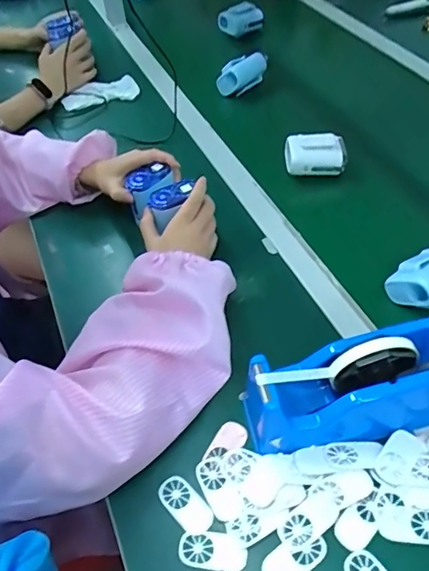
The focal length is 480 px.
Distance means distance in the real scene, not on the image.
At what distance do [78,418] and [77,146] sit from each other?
42.0 cm

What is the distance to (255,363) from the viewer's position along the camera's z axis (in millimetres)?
427

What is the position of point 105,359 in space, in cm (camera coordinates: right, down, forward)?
(-11.3, 7.6, 48.9)

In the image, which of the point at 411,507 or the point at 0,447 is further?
the point at 411,507

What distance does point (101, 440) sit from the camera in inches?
16.52

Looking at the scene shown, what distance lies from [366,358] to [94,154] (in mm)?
504

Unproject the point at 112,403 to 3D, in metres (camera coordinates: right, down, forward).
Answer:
(-0.095, 0.109, 0.438)

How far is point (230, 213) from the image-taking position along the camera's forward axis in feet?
2.266

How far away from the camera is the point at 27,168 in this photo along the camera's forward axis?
694mm

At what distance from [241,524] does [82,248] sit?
438 mm

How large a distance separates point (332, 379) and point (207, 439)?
0.143m

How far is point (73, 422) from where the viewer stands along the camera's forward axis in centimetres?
41.4

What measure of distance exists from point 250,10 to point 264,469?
3.166 ft

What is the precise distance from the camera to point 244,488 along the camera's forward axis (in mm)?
440

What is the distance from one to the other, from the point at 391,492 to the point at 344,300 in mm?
231

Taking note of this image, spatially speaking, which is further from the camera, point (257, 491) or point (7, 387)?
point (257, 491)

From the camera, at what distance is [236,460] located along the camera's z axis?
0.455 meters

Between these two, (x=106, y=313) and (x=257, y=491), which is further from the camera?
(x=106, y=313)

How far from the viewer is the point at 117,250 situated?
0.672 metres

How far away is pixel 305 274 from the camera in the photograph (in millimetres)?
612

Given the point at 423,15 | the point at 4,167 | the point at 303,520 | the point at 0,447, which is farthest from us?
the point at 423,15

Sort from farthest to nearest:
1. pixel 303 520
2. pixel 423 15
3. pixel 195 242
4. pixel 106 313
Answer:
pixel 423 15 → pixel 195 242 → pixel 106 313 → pixel 303 520

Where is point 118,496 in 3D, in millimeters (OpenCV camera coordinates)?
(-92, 202, 451)
